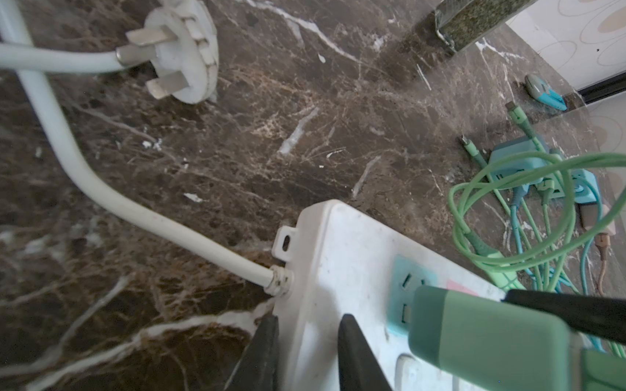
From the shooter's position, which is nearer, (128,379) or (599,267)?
(128,379)

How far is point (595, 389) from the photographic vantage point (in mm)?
69

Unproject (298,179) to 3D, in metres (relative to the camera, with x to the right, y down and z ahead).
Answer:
(-0.008, -0.008, 0.139)

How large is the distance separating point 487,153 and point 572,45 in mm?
474

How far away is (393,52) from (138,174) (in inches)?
8.30

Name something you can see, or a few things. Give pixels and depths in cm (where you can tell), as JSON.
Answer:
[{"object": "loose three-pin plug", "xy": [187, 52], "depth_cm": 9.3}, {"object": "white cord", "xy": [207, 241]}, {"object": "teal socket", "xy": [403, 278], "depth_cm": 12.4}]

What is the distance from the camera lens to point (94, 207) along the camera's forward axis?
0.296 ft

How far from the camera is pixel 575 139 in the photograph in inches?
18.45

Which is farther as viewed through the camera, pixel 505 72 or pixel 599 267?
pixel 599 267

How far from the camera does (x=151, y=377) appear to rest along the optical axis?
0.297 feet

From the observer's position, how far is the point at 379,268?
0.118 m

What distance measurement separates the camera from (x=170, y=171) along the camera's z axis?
10.6cm

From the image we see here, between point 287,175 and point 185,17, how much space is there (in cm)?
7.7

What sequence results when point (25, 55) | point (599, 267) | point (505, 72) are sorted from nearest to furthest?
1. point (25, 55)
2. point (505, 72)
3. point (599, 267)

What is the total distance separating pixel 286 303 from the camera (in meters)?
0.105

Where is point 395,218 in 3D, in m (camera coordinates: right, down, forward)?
(0.057, 0.015, 0.174)

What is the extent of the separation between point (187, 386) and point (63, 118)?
104mm

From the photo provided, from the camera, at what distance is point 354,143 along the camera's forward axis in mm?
167
